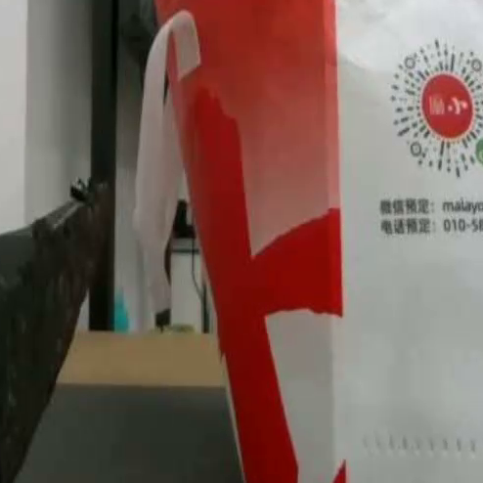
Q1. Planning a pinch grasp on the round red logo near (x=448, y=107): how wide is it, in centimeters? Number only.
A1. 2.2

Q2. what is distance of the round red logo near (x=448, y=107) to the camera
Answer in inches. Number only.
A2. 8.0

